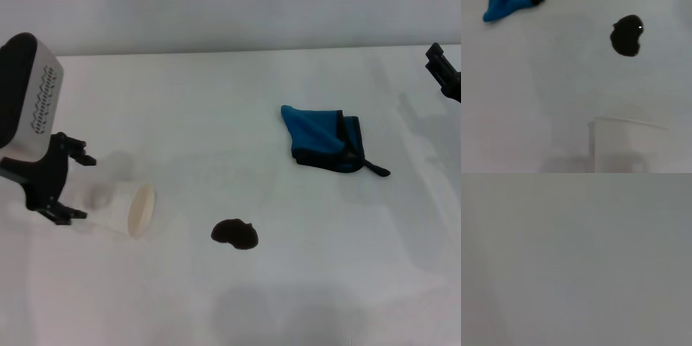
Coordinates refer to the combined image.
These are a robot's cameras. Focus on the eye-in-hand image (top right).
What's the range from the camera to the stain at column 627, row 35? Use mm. 283 mm
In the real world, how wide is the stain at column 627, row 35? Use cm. 3.5 cm
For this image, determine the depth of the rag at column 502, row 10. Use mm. 347 mm
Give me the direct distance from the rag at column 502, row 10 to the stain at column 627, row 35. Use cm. 19.8 cm
